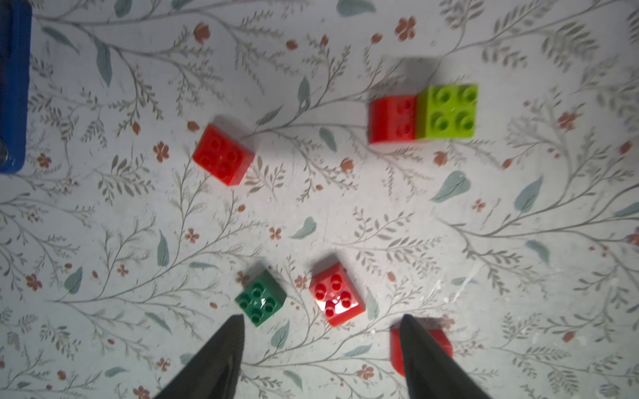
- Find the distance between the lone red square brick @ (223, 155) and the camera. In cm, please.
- 18.5 centimetres
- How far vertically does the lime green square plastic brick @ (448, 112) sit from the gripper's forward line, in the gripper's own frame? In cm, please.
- up 6.9 centimetres
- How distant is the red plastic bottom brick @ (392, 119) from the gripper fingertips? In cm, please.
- 14.1 centimetres
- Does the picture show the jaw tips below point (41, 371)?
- no
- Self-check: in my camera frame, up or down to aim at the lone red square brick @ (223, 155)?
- up
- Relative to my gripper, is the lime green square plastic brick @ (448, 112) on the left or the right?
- right
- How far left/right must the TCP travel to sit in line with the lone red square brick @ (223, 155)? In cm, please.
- left 7.8 centimetres
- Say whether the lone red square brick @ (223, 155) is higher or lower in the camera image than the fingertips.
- higher
